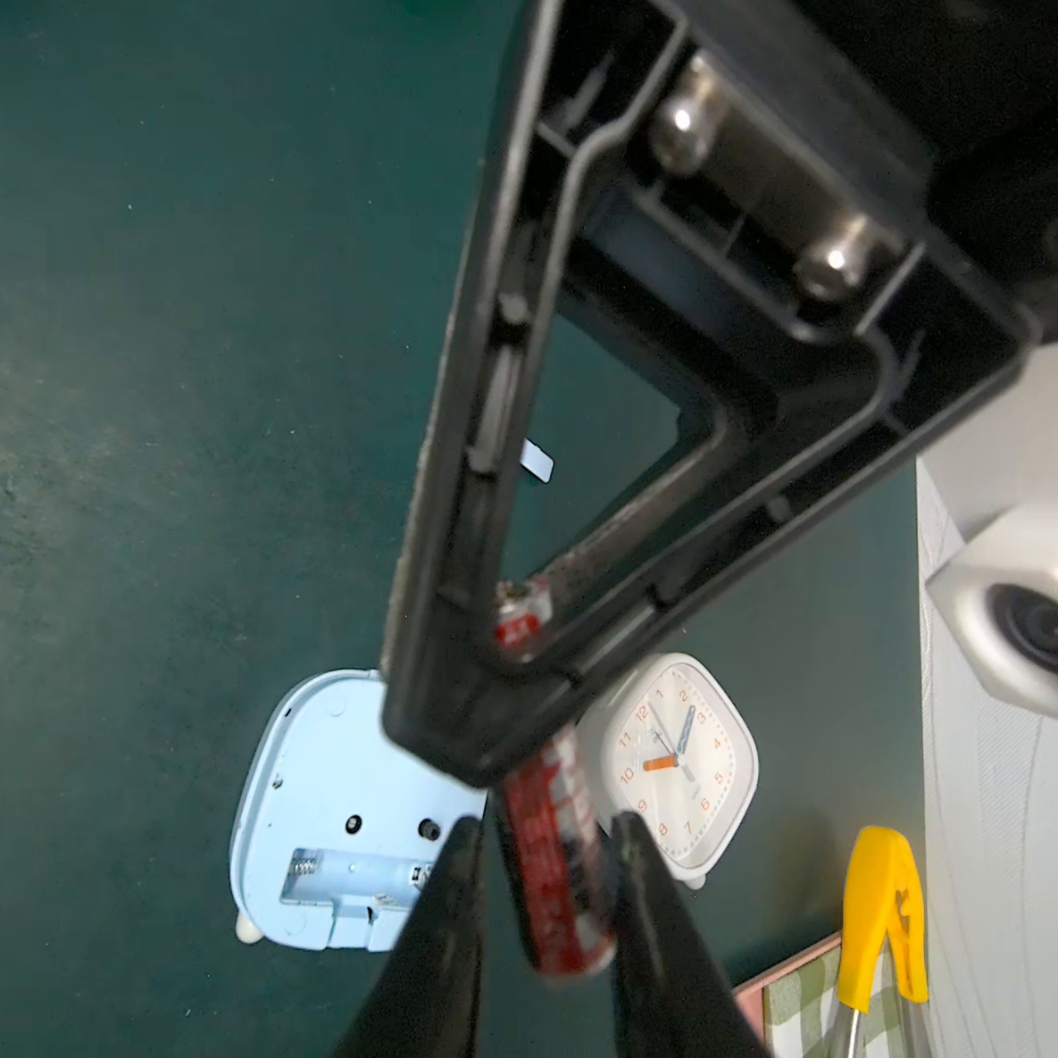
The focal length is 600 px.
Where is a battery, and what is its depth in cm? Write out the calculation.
Location: (568, 895)
Edges: (507, 867), (600, 846)
Span in pixels = √((600 - 507)² + (867 - 846)²) = 95 px
Real span ≈ 1.3 cm
Distance = focal length · real span / span in pixels = 600 · 1.3 / 95 = 8.2 cm
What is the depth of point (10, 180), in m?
0.24
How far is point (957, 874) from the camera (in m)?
0.50
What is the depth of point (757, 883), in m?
0.41
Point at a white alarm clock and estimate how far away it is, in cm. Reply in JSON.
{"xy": [670, 747], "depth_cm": 33.7}
